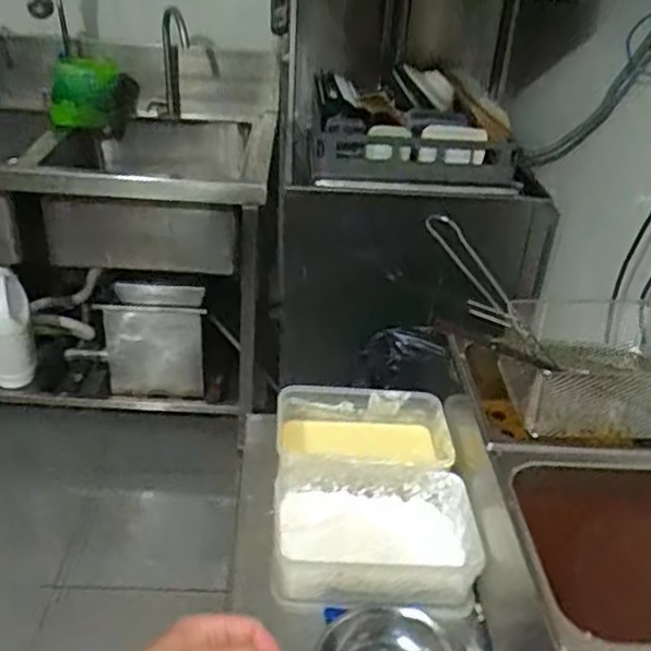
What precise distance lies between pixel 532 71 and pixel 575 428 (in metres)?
1.492

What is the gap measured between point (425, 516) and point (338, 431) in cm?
19.1

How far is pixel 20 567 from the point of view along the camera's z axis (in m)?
1.632

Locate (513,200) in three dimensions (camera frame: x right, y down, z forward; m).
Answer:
(0.459, -0.305, 1.702)

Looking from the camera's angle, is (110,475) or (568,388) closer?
(568,388)

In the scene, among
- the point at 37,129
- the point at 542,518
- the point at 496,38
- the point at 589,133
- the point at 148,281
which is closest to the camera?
the point at 542,518

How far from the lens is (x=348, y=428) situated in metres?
1.117

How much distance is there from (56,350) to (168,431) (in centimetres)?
43.0

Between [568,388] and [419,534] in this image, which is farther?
[419,534]

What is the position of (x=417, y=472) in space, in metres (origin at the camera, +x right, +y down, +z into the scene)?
(0.126, 0.200, 0.952)

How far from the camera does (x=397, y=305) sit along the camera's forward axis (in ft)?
6.726

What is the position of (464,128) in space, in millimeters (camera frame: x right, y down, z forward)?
(329, -466, 1650)

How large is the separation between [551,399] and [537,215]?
3.094ft

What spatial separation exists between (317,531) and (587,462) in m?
0.358

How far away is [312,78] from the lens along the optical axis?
2.353 m

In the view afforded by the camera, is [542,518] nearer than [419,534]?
Yes

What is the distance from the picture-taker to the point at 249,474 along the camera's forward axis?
102.1 centimetres

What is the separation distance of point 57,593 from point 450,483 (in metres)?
1.082

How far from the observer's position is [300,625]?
85.5cm

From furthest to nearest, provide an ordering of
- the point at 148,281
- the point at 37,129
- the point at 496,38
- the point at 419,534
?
the point at 37,129, the point at 496,38, the point at 148,281, the point at 419,534

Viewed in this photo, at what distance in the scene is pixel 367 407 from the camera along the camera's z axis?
1.110 metres

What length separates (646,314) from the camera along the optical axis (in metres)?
1.339

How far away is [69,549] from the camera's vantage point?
1.670 m
